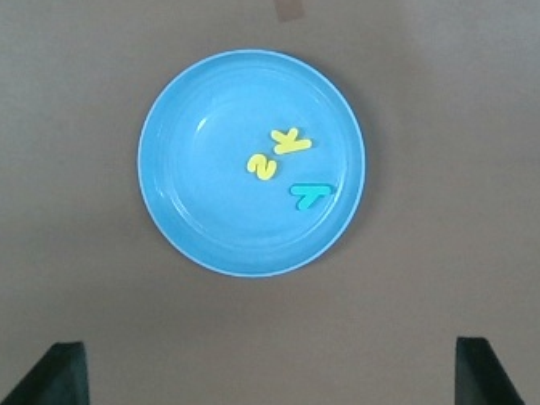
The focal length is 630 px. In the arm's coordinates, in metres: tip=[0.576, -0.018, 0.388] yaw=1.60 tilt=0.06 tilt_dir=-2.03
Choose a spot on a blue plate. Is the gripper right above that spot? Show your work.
Blue plate: pixel (241, 113)
Spot straight below the gripper: (327, 160)
Gap right in the picture: about -0.075 m
Gap up in the picture: about 0.043 m
Picture right, in the arm's axes = (cos(yaw), sin(yaw)) = (cos(1.60), sin(1.60)) = (-0.029, 1.000)
Picture up, in the arm's axes = (-sin(yaw), cos(yaw)) = (-1.000, -0.029)
Move = gap right * picture right + gap up * picture up = -0.075 * (-0.029, 1.000) + 0.043 * (-1.000, -0.029) = (-0.041, -0.076) m
New position = tip + move = (0.576, -0.018) + (-0.041, -0.076) = (0.535, -0.094) m
Length of the move = sqrt((-0.041)^2 + (-0.076)^2) = 0.086 m
Lined up (within 0.02 m)? 0.086 >= 0.02, so no
